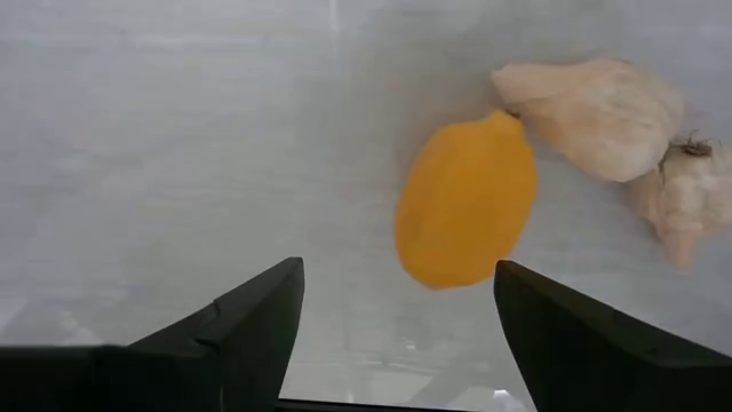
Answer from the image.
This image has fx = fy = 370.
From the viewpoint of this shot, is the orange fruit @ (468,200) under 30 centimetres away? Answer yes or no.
Yes.

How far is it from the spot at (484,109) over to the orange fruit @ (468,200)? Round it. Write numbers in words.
Five centimetres.

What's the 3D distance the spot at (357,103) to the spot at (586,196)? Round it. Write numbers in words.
Eleven centimetres.

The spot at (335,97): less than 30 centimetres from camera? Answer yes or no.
Yes.

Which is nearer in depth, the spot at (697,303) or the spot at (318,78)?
The spot at (318,78).

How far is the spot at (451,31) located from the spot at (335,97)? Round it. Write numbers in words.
Five centimetres.

